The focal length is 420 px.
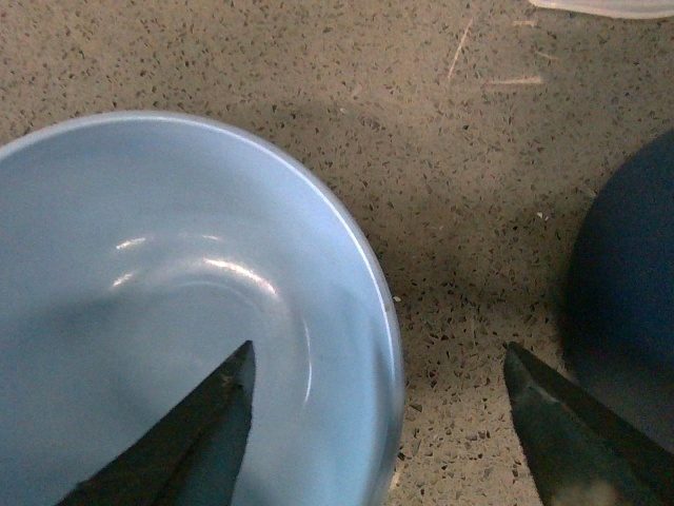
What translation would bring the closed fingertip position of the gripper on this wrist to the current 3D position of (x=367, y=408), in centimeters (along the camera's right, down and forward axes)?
(-0.1, 1.4, 0.3)

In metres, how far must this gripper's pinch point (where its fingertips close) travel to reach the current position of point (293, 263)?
0.046

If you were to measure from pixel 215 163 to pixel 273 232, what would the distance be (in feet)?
0.093

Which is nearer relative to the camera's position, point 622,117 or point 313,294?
point 313,294

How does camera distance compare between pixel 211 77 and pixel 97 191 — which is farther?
pixel 211 77

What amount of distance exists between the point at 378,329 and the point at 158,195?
0.259 ft

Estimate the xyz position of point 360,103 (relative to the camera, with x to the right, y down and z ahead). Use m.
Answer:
(0.009, -0.061, 0.166)

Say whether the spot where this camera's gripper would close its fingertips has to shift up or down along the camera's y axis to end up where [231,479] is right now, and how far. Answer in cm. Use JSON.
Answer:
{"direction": "down", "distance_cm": 2.2}

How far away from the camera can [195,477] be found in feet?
0.220

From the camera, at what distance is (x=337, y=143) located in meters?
0.163

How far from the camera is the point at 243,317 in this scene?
0.149 metres

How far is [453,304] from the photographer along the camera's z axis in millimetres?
152

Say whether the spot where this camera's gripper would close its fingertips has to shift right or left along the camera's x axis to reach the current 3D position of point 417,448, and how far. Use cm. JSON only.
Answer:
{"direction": "right", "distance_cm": 2.0}

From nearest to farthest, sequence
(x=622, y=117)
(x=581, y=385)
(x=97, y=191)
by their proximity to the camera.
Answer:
(x=97, y=191) < (x=581, y=385) < (x=622, y=117)

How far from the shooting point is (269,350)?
0.147 m

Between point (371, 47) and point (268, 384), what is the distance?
0.137m

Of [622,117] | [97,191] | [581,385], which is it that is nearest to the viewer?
[97,191]

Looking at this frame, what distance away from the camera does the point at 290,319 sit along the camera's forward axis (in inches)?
5.81

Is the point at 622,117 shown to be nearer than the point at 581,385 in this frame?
No

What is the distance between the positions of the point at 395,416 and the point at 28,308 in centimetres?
11.5

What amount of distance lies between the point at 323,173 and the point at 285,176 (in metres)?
0.061

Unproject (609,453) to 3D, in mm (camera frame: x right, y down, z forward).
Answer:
(43, 31, 66)

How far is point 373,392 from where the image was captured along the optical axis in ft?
0.329

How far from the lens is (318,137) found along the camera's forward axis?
16.4 centimetres

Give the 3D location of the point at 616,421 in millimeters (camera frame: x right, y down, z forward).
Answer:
(49, 28, 73)

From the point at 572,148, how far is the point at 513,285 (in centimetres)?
5.9

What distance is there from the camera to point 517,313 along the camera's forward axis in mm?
151
